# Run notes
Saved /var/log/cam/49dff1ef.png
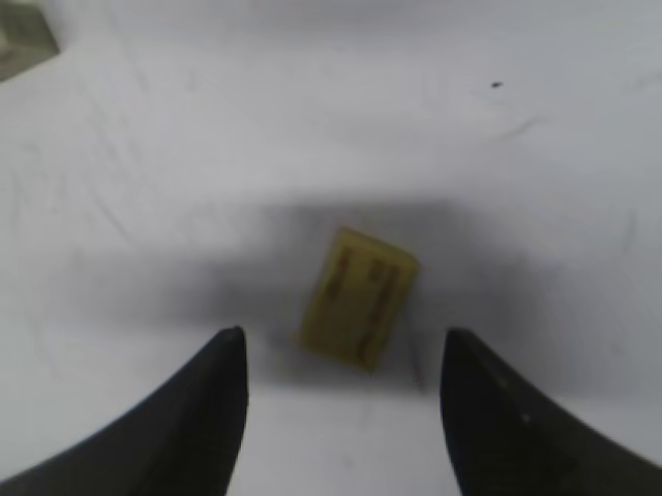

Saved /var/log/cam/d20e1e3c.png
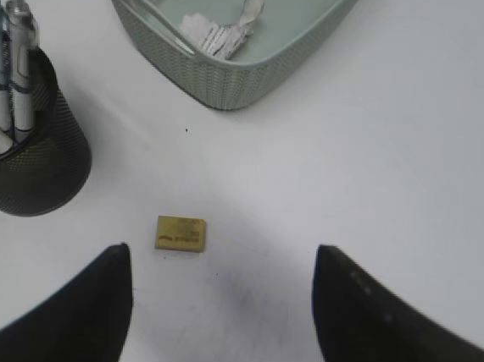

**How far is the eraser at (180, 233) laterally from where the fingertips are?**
0.026 metres to the left

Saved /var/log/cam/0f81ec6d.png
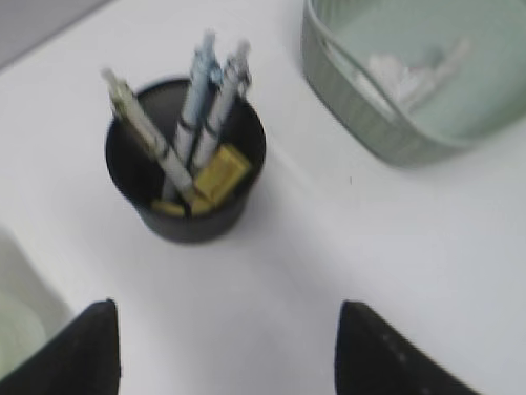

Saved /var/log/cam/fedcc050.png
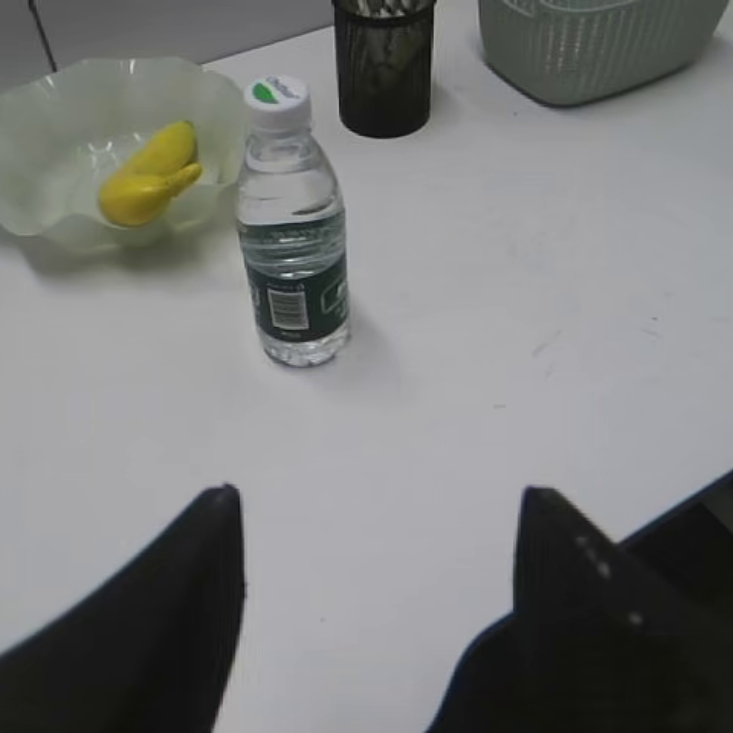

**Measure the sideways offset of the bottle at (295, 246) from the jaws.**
0.039 metres to the left

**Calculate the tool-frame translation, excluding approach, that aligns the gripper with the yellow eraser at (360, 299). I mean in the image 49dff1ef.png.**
0.005 metres to the right and 0.010 metres up

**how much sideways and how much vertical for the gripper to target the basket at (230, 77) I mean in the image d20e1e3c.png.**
0.007 metres to the right and 0.033 metres up

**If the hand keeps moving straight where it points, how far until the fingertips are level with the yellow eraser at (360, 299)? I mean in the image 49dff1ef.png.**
0.021 metres

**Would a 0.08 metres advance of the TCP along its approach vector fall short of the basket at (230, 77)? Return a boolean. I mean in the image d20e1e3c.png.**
true

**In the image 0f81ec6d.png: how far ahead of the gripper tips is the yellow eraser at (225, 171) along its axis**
0.181 metres

